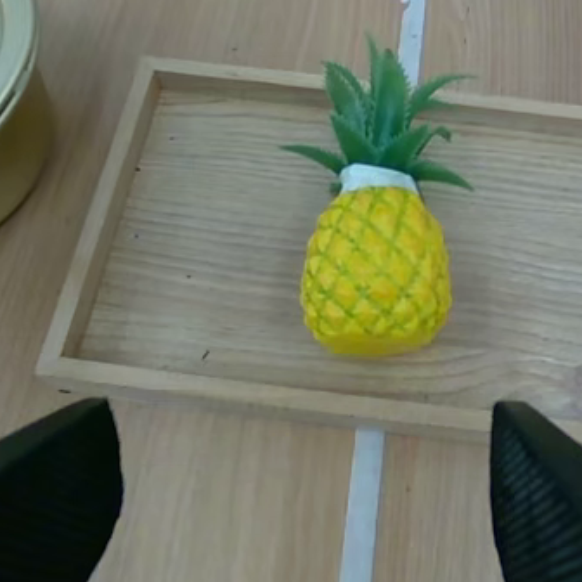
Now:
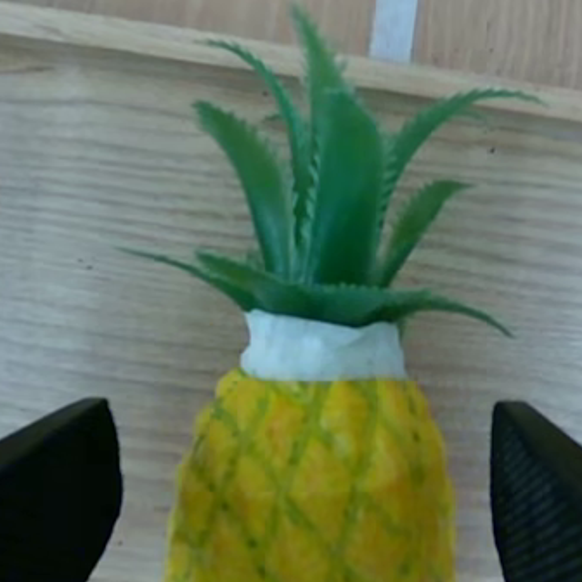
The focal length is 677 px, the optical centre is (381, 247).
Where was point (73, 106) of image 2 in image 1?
[237, 117]
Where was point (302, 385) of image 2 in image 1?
[372, 188]
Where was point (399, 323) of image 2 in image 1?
[416, 180]
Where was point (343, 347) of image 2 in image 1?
[390, 176]
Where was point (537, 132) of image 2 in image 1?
[486, 123]
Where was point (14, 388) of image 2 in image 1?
[202, 252]
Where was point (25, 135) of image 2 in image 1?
[211, 131]
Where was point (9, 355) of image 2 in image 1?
[200, 236]
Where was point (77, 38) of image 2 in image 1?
[246, 78]
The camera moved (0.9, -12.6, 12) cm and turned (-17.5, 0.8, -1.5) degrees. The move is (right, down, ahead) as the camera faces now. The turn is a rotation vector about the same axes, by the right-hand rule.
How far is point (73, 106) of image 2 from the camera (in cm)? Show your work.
Same point in image 1: (237, 117)
Lens distortion: small
With the camera's turn undone = (237, 117) rotated by (17.5, -0.8, 1.5) degrees = (216, -124)
Shift in y = -124 - 106 = -230 px
Pixels from centre = -124 - 247 = -371 px
Depth = (focal length * move down - pixels from centre * move ahead) / shift = (677 * (-12.6) - (-371) * 12) / (-230) = (-8530.2 - (-4452)) / (-230) = -4078.2 / (-230) = 17.7 cm
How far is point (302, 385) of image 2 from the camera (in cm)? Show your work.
Same point in image 1: (372, 188)
Lens distortion: small
With the camera's turn undone = (372, 188) rotated by (17.5, -0.8, 1.5) degrees = (366, -34)
Shift in y = -34 - 385 = -419 px
Pixels from centre = -34 - 247 = -281 px
Depth = (focal length * move down - pixels from centre * move ahead) / shift = (677 * (-12.6) - (-281) * 12) / (-419) = (-8530.2 - (-3372)) / (-419) = -5158.2 / (-419) = 12.3 cm
